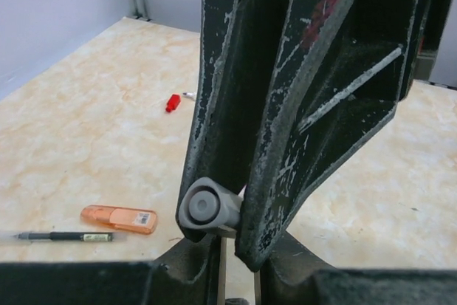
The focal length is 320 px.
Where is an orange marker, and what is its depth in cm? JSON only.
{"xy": [136, 220], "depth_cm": 34.5}
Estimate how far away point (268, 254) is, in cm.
8.4
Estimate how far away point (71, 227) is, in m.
0.35
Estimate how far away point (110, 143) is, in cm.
43.9
